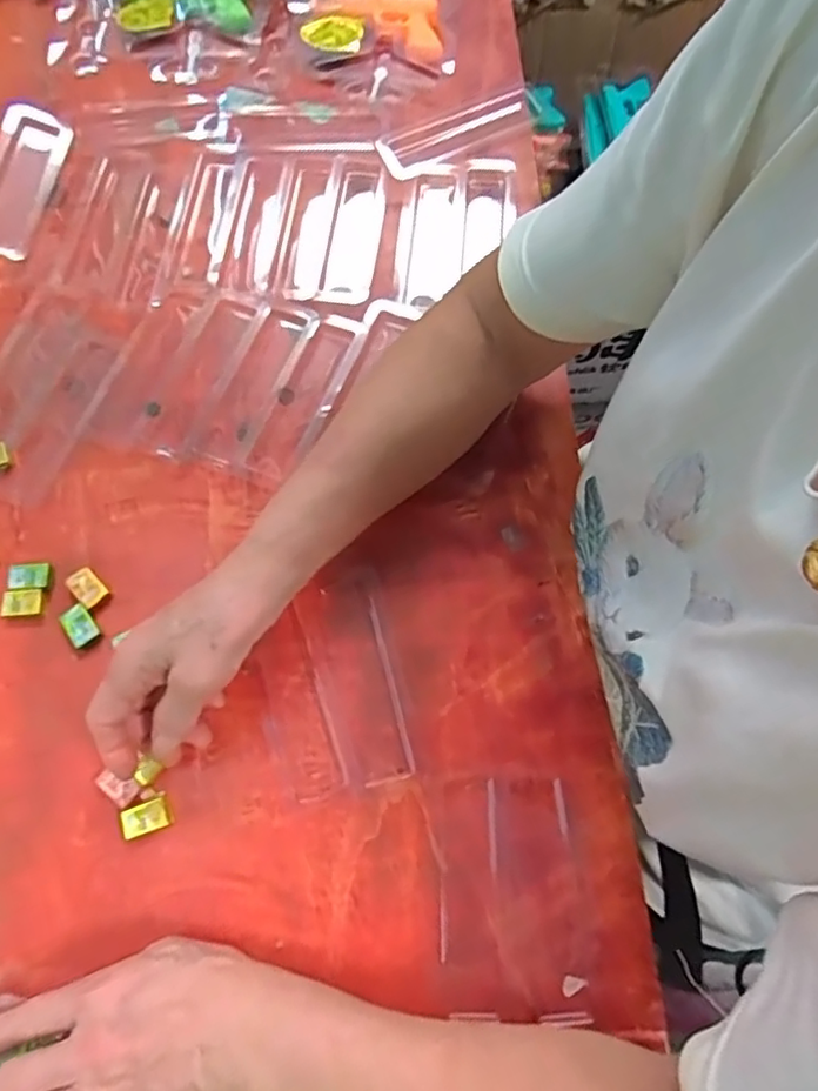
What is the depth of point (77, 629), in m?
0.443
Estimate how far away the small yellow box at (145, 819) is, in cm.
40.7
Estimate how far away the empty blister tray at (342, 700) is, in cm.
43.1
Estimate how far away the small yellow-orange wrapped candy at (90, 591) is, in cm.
45.3
